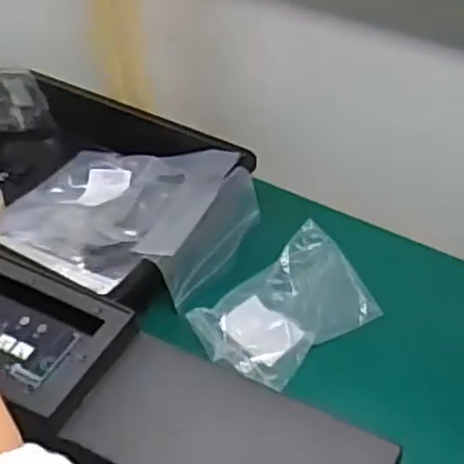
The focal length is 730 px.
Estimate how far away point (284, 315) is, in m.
0.754
